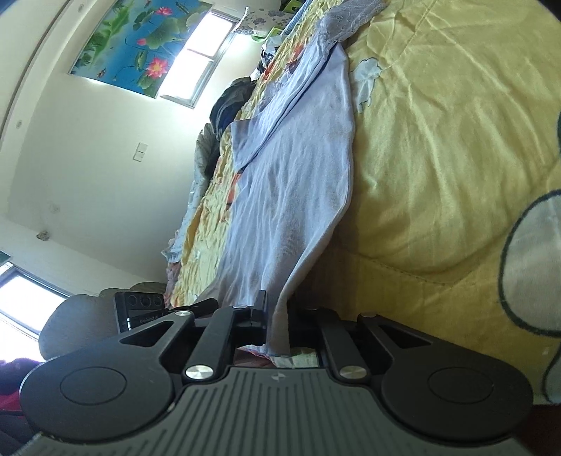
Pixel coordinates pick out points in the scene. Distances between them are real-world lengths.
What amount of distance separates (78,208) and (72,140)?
0.69 meters

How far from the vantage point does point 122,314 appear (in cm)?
34.9

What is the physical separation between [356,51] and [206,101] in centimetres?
240.3

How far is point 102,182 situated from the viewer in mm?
2093

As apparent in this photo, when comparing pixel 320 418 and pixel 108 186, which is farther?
pixel 108 186

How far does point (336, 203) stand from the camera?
148 millimetres

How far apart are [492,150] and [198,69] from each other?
2.71 metres

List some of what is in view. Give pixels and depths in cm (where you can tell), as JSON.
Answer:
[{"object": "window", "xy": [199, 59]}, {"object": "quilt", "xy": [438, 140], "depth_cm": 9.5}]

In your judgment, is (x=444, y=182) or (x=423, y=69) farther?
(x=423, y=69)

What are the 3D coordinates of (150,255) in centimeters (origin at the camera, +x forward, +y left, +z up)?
(241.7, 127.1, -21.1)

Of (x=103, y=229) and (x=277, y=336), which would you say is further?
(x=103, y=229)

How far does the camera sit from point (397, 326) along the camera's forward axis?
7.9 cm

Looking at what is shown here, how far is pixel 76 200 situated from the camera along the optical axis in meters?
2.03

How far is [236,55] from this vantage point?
7.008 ft

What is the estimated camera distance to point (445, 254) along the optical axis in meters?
0.08

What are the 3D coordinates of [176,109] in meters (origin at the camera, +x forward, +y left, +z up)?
(2.139, 0.949, 1.174)

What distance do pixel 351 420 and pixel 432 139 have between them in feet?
0.37

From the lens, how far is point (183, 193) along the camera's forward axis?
2376mm
